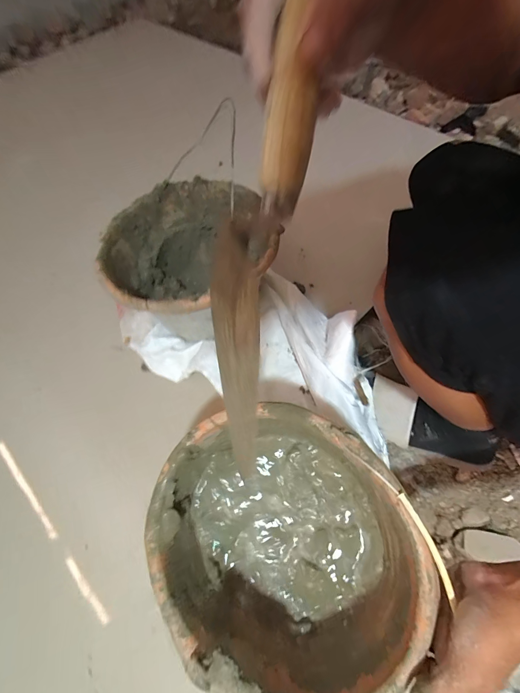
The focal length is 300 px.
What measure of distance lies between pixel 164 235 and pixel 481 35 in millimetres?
491

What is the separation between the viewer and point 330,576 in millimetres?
357

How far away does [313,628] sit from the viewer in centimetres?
34.3

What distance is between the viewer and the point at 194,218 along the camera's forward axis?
569 millimetres

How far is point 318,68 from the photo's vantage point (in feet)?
0.557

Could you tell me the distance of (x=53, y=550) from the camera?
57.3 centimetres

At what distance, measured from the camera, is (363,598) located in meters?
0.346

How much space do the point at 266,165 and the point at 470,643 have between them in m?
0.375

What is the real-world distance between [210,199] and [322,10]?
0.415 meters

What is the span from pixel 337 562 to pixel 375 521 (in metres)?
0.067

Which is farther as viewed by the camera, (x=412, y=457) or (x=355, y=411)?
(x=412, y=457)

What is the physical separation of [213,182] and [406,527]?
0.562 metres

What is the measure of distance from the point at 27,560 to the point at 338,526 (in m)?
0.564

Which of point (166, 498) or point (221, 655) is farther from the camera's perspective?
point (166, 498)

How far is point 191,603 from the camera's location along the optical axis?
310mm

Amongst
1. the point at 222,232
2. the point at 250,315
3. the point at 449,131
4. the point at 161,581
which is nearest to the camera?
the point at 250,315

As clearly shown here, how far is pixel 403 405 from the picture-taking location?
19.47 inches

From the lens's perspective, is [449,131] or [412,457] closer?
[412,457]

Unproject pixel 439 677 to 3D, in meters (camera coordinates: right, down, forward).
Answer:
(0.140, 0.258, 0.233)

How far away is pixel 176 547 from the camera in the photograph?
1.111 feet

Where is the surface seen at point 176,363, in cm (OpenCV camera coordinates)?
(-16.2, 3.3, 58.0)

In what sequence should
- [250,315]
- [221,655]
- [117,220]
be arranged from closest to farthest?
[250,315] → [221,655] → [117,220]

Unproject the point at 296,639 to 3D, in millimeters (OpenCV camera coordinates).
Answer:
(42, 331, 338)
